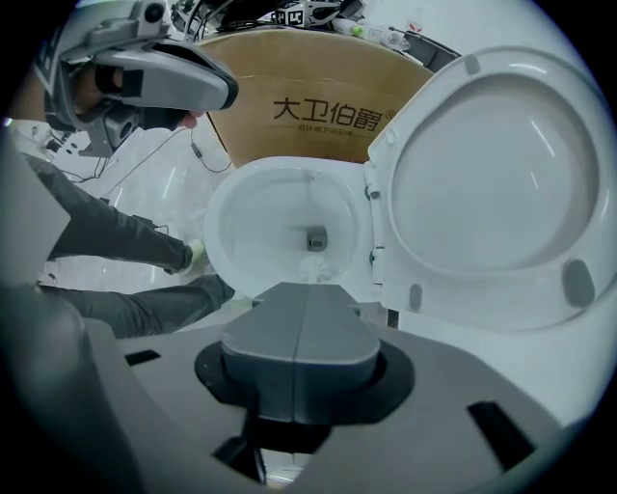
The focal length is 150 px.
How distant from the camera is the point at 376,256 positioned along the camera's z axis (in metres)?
0.287

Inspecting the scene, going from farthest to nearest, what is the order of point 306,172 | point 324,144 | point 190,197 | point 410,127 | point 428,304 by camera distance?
1. point 190,197
2. point 324,144
3. point 306,172
4. point 410,127
5. point 428,304

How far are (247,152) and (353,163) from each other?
1.443ft

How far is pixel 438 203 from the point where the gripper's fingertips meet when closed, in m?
0.234

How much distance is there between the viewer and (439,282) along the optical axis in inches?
5.78

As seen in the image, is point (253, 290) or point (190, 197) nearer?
point (253, 290)

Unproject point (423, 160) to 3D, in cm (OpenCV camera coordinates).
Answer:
(19.2, -13.9, 18.3)

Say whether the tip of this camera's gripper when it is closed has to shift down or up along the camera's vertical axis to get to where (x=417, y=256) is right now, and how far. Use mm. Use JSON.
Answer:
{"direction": "up", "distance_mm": 36}

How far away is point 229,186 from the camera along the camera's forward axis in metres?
0.326

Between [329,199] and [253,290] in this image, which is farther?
[329,199]

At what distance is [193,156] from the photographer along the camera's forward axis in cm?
73.3

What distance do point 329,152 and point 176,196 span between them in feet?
2.994

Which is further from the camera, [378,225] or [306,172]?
[306,172]

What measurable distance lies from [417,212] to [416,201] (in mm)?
21

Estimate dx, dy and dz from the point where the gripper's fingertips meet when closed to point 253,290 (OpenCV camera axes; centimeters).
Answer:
(-11.2, 4.8, 19.4)

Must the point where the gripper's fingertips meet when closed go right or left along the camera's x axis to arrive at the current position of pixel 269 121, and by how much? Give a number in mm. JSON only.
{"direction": "left", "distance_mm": 119}

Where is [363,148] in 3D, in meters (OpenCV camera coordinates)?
(0.222, -0.381, 0.491)

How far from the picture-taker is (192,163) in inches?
28.65

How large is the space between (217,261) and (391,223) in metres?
0.375

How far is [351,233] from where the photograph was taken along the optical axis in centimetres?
38.6

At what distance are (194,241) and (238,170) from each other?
0.504m

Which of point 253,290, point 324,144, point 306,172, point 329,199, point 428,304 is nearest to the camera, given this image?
point 428,304

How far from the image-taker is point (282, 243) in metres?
0.498

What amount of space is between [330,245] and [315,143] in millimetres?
388

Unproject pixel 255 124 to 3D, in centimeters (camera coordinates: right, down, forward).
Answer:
(-17.6, -41.1, 40.1)

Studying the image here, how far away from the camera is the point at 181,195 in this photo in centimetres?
70.1

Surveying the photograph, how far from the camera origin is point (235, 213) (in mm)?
369
